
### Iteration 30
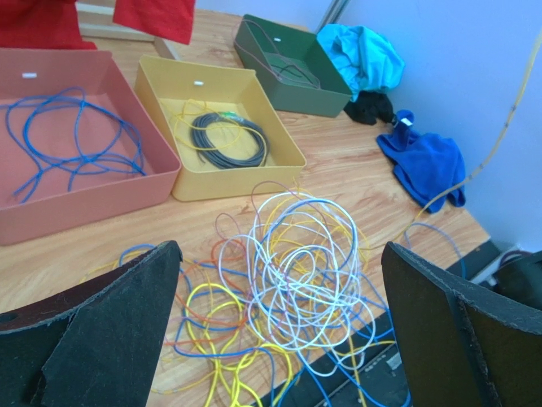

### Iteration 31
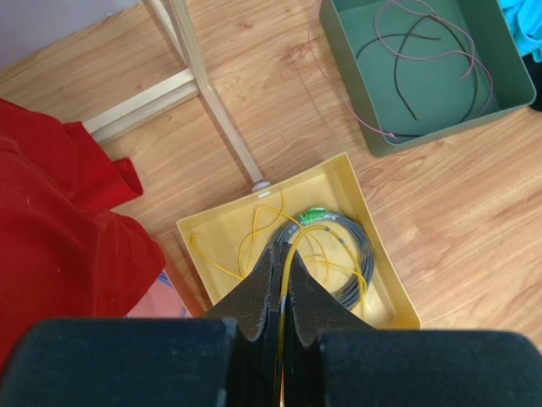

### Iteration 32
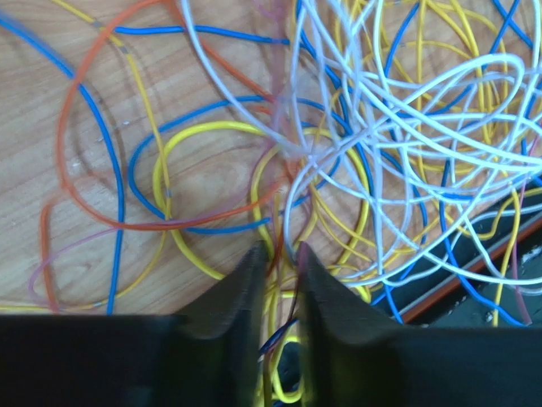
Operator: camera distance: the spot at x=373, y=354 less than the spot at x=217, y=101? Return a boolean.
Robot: true
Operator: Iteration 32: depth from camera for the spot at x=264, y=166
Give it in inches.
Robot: 5.9 inches
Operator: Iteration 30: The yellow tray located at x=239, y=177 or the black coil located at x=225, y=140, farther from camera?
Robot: the black coil
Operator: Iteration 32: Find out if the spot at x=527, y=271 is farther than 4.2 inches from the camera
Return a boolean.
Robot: true
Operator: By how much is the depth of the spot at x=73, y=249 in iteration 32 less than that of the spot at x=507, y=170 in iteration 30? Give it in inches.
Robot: 23.1 inches
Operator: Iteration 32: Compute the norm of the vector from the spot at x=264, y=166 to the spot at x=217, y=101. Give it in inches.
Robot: 1.2 inches
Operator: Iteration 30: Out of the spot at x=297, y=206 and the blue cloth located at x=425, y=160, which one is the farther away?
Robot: the blue cloth located at x=425, y=160
